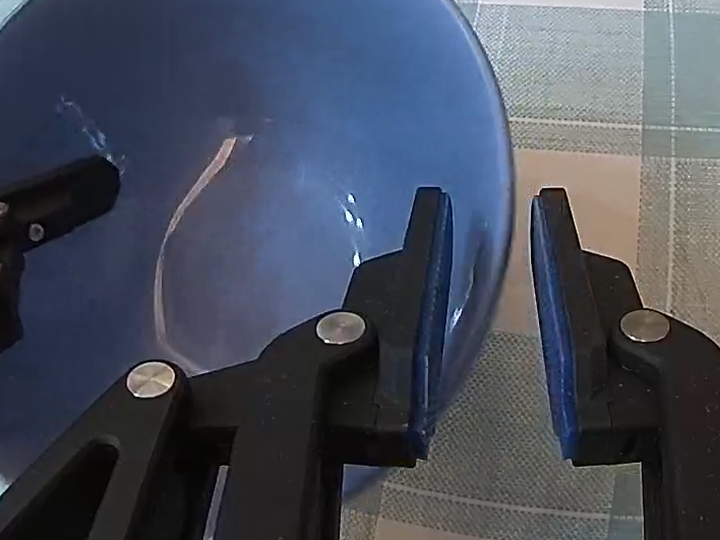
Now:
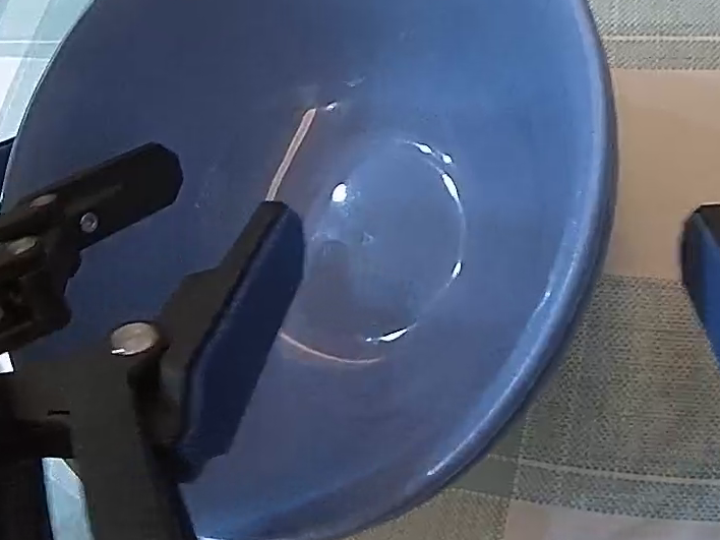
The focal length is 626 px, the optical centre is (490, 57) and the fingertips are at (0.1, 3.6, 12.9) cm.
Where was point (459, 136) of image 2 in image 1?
[361, 178]
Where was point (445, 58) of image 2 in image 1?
[350, 105]
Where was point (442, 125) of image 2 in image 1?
[346, 167]
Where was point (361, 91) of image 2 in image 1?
[272, 128]
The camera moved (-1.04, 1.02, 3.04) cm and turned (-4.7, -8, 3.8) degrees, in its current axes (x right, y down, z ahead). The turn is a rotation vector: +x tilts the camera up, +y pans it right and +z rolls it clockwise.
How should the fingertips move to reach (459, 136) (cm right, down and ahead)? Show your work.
Same point in image 1: (361, 178)
Lens distortion: too large to triangulate
Depth by eye ≈ 19.8 cm
Right of the camera = (x − centre x) × depth ÷ focal length = (459 − 490) × 19.8 ÷ 626 = -1.0 cm
Down from the camera = (y − centre y) × depth ÷ focal length = (136 − 57) × 19.8 ÷ 626 = 2.5 cm
Offset = (right, down, depth) − fingertips = (-1.0, 2.5, 19.8) − (0.1, 3.6, 12.9) = (-1.1, -1.1, 6.9) cm
Between the fingers? no
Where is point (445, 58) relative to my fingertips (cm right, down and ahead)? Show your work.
Same point in image 1: (350, 105)
Lens distortion: too large to triangulate
Depth by eye ≈ 19.2 cm
Right of the camera = (x − centre x) × depth ÷ focal length = (445 − 490) × 19.2 ÷ 626 = -1.4 cm
Down from the camera = (y − centre y) × depth ÷ focal length = (58 − 57) × 19.2 ÷ 626 = 0.0 cm
Offset = (right, down, depth) − fingertips = (-1.4, 0.0, 19.2) − (0.1, 3.6, 12.9) = (-1.5, -3.6, 6.3) cm
Between the fingers? no
